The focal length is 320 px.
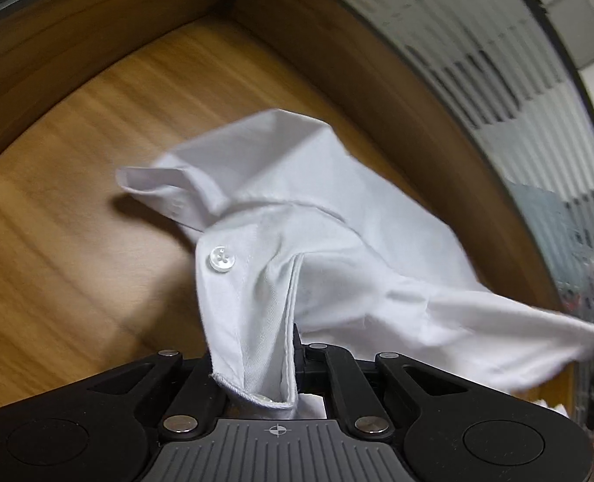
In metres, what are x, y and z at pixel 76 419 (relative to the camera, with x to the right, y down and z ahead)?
(-0.052, 0.042, 0.055)

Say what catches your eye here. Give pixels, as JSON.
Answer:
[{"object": "white shirt", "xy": [324, 232]}, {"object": "striped frosted glass partition", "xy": [520, 80]}, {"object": "white button", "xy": [220, 260]}]

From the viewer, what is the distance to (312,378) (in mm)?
107

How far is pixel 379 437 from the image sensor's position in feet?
0.20

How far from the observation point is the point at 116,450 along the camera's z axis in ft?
0.16

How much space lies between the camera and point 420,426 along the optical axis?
63 mm

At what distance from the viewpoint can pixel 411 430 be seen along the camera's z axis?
6.3cm

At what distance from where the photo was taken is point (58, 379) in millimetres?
181

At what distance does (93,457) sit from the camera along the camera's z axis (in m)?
0.04

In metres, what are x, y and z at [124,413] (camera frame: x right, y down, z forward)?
(-0.041, 0.042, 0.062)

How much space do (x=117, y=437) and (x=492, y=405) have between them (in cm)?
9.2

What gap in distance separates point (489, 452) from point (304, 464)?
4.1 centimetres

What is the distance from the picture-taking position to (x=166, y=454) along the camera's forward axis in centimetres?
5.2

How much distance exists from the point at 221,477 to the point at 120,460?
0.02m
